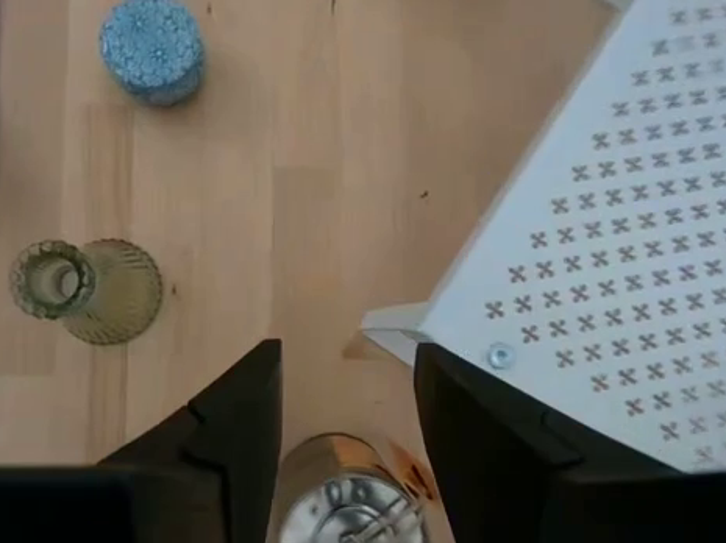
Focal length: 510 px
In a selfie-style mirrored version of this photo, is the stand at (x=653, y=234) on the right side? Return JSON. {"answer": "no"}
Using clock directions with 12 straight ahead, is the stand at (x=653, y=234) nearer 3 o'clock or 9 o'clock for someone in front of the camera facing it? Return JSON. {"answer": "9 o'clock"}
